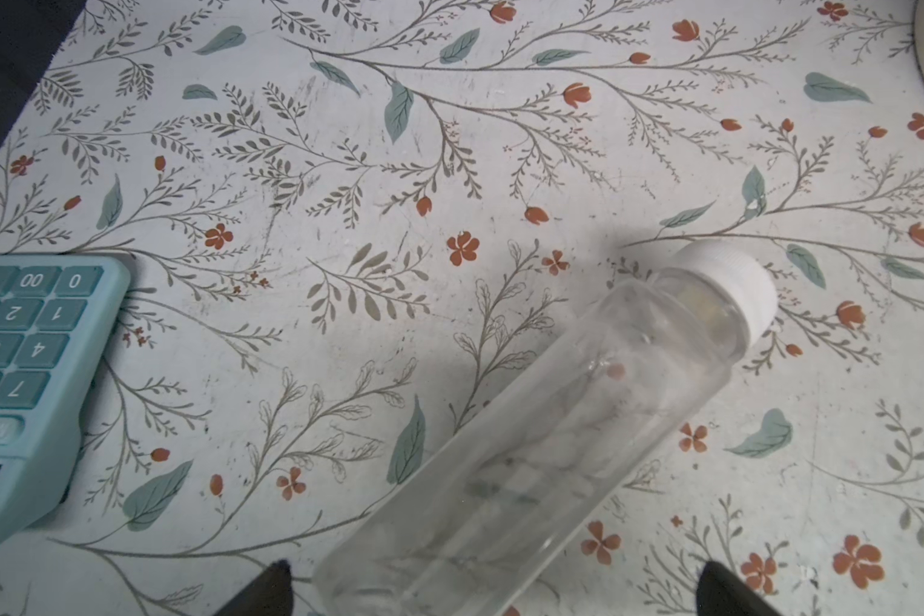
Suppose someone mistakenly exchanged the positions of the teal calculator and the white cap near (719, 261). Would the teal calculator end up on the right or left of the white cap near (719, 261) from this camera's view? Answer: right
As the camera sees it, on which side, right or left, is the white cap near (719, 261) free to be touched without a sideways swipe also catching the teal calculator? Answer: right
